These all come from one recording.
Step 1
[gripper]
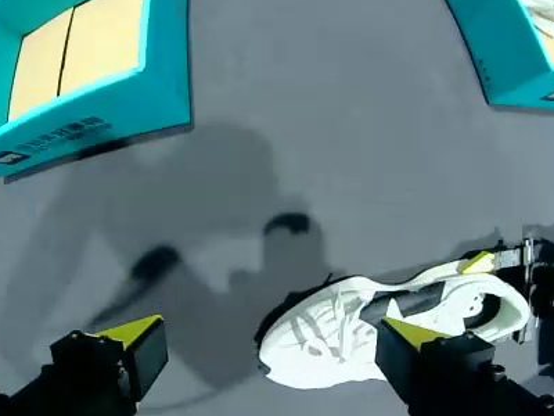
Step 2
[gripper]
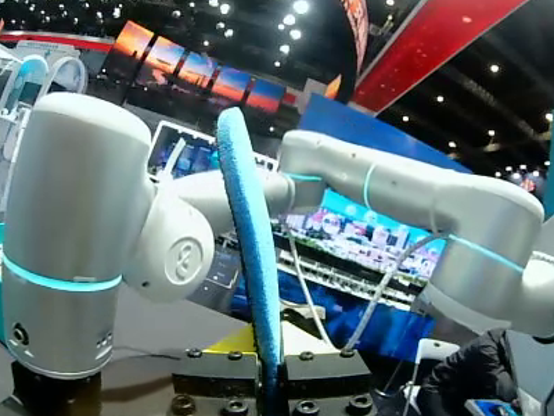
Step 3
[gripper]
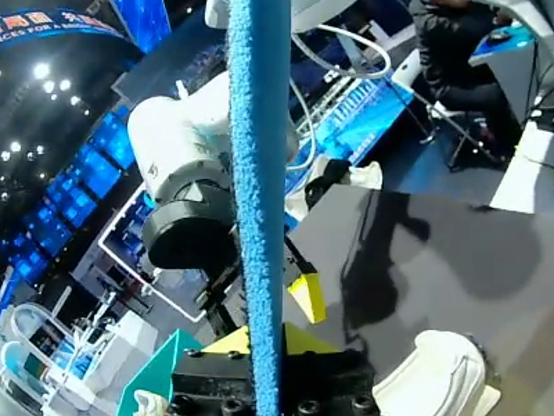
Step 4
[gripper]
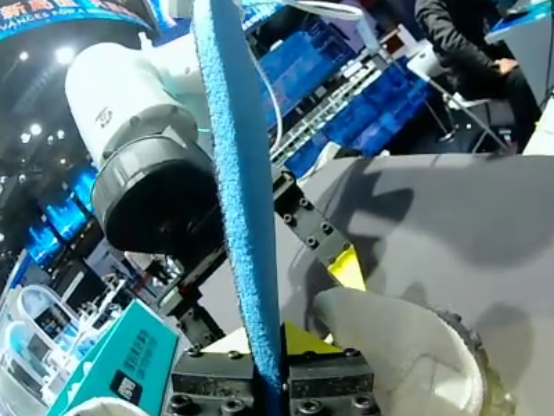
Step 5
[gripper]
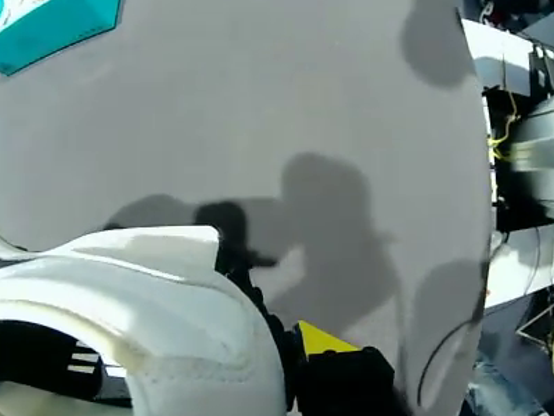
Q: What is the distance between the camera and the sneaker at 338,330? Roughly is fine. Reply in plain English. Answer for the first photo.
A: The camera is 10 inches from the sneaker at 338,330.
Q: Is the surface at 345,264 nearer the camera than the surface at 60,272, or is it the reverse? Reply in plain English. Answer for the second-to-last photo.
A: The surface at 345,264 is closest.
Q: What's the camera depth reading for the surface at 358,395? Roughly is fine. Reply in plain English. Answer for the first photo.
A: Somewhere near 13 inches.
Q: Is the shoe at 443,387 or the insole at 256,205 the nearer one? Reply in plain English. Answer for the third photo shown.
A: The insole is closer.
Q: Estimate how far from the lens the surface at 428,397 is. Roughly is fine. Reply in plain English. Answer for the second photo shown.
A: About 45 inches from the camera.
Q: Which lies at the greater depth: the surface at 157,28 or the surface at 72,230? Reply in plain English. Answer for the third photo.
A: The surface at 72,230, by depth.
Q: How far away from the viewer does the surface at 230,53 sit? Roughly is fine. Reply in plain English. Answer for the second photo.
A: Around 230 inches.
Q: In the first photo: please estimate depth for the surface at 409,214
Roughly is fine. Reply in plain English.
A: Depth: 13 inches.
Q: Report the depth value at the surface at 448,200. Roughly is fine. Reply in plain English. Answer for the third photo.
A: 19 inches, roughly.
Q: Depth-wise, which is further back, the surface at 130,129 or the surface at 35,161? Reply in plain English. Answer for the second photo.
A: The surface at 130,129 is the more distant one.
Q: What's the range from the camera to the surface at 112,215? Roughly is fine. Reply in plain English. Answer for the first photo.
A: 13 inches.
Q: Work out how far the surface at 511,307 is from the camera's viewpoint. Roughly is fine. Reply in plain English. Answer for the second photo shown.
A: Estimated at 10 inches.
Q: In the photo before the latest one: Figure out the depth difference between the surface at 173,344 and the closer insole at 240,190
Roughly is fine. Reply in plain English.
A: Around 20 inches deeper.
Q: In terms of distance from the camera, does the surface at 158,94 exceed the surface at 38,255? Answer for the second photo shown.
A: Yes
